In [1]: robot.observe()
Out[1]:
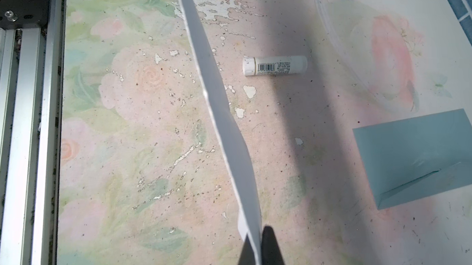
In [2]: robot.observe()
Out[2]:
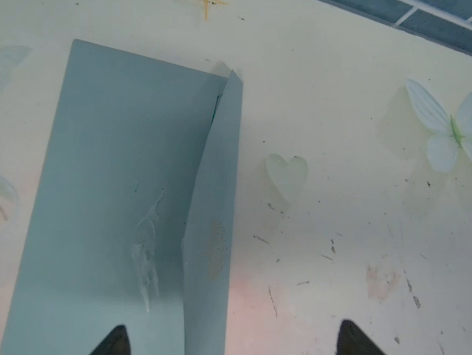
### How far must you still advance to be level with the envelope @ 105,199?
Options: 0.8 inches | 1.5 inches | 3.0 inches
3.0 inches

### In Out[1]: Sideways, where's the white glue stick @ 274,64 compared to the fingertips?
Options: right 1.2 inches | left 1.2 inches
right 1.2 inches

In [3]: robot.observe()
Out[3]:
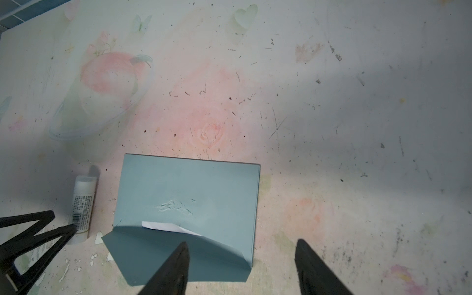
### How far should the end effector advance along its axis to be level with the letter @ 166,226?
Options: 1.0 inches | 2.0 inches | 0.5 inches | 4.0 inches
4.0 inches

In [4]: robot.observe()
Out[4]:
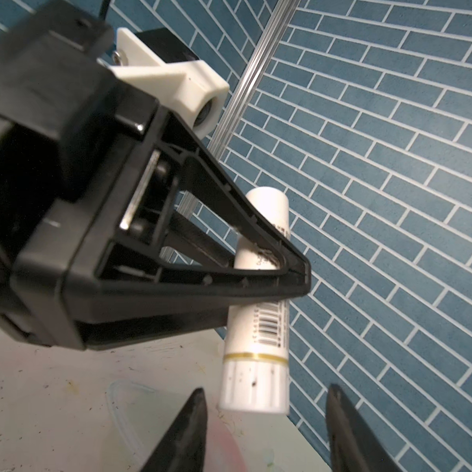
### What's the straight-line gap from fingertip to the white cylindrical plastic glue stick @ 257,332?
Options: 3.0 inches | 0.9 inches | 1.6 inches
0.9 inches

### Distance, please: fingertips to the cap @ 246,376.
0.5 inches

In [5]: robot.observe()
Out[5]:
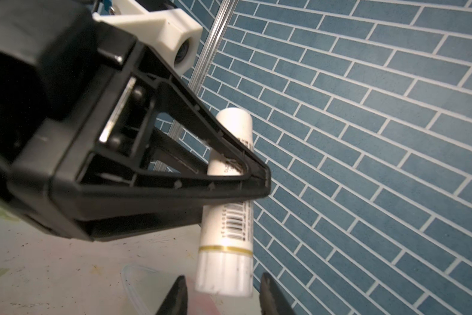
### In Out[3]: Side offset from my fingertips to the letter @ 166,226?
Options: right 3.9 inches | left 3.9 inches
left 3.9 inches

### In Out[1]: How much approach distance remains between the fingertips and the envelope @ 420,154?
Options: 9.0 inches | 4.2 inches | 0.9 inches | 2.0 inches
9.0 inches

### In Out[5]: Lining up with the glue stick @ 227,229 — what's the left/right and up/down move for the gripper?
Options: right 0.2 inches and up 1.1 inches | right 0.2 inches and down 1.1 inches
right 0.2 inches and up 1.1 inches

